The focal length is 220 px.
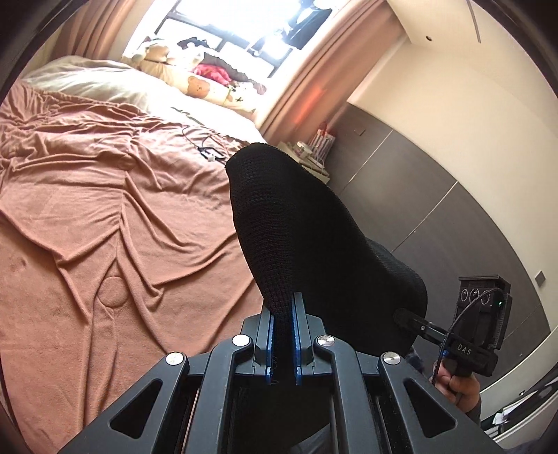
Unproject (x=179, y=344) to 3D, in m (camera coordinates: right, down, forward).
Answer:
(-0.135, 0.138, 0.239)

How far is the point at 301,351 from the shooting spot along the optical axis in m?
0.07

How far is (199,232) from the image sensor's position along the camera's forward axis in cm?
41.7

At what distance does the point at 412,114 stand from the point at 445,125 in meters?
0.31

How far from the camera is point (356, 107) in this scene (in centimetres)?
162.7

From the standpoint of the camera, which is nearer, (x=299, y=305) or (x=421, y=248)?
(x=299, y=305)

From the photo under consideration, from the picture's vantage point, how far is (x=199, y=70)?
1125 millimetres

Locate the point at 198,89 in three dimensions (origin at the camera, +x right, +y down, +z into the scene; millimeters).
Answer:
(-582, -1068, 1146)

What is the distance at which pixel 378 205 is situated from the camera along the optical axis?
1521mm

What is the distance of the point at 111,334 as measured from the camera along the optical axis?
188mm

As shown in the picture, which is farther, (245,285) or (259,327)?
(245,285)

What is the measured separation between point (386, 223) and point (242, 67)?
1.76 metres

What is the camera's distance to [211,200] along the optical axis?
0.52 metres

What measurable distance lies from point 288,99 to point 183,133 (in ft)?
3.74

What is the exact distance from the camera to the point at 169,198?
43.9 cm

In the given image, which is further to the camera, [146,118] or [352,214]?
[352,214]

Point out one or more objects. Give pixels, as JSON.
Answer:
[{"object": "wide bed", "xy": [86, 216]}]

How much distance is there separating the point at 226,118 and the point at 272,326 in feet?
4.29
